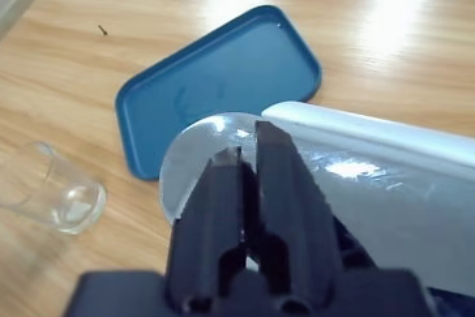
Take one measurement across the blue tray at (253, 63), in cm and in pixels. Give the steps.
True span ≈ 24.0 cm
Opposite edges: (121, 136), (303, 42)
Span in the image = √((303 − 121)² + (136 − 42)²) = 205 px
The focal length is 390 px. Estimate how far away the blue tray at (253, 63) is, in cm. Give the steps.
Depth = focal length × true span ÷ span in the image = 390 × 24.0 ÷ 205 = 45.7 cm
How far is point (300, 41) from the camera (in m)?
0.432
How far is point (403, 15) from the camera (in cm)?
41.2
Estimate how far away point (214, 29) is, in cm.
50.9
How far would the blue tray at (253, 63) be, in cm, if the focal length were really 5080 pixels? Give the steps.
Depth = focal length × true span ÷ span in the image = 5080 × 24.0 ÷ 205 = 594.7 cm
